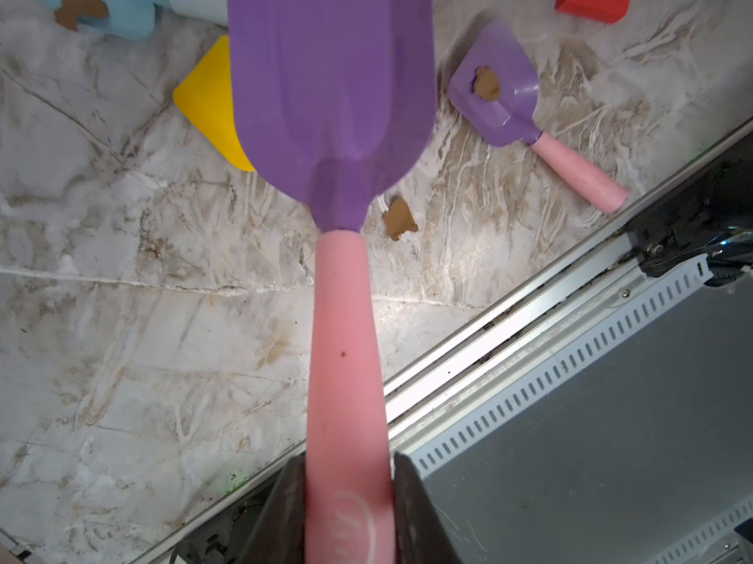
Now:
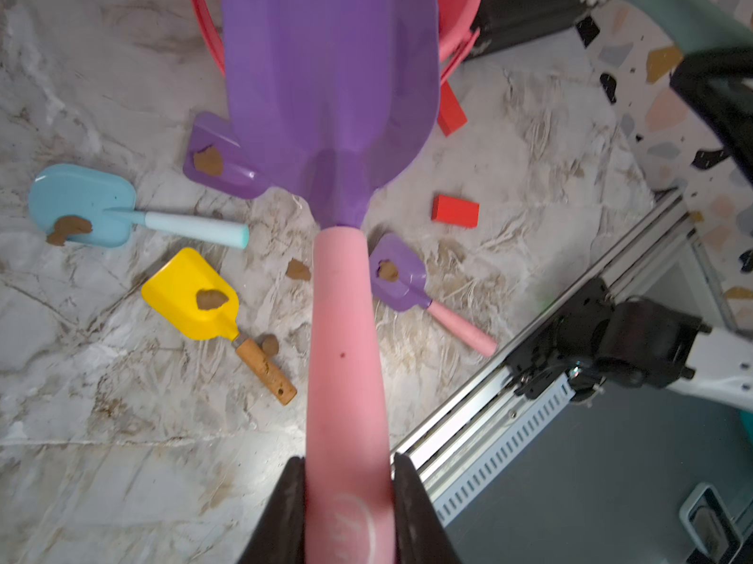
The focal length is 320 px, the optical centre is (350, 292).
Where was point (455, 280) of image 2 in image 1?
[576, 106]
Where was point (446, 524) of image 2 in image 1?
[523, 408]
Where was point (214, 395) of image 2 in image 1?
[266, 242]
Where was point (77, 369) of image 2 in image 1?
[116, 201]
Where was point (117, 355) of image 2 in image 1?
[157, 186]
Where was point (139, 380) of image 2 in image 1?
[184, 219]
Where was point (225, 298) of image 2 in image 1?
hidden
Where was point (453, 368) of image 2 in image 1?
[555, 231]
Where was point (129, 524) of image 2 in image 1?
[188, 370]
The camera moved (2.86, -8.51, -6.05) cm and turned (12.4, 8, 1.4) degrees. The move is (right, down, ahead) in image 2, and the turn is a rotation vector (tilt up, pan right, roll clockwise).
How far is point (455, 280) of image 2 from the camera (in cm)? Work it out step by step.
Same point in image 1: (576, 106)
Lens distortion: small, but non-square pixels can throw off triangulation
Estimated depth ≈ 42.9 cm
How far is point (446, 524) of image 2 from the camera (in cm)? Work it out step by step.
Same point in image 1: (523, 408)
Lens distortion: small, but non-square pixels can throw off triangulation
Estimated depth ≈ 43.1 cm
